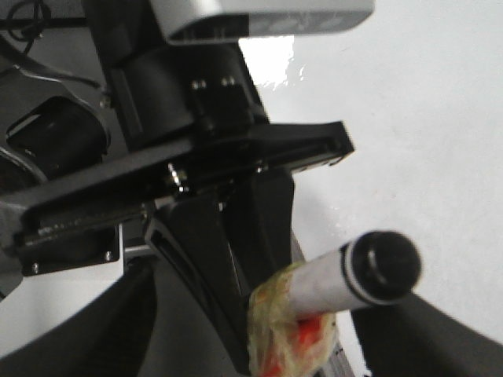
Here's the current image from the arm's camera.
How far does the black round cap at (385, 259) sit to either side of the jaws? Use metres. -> Right: 0.025 m.
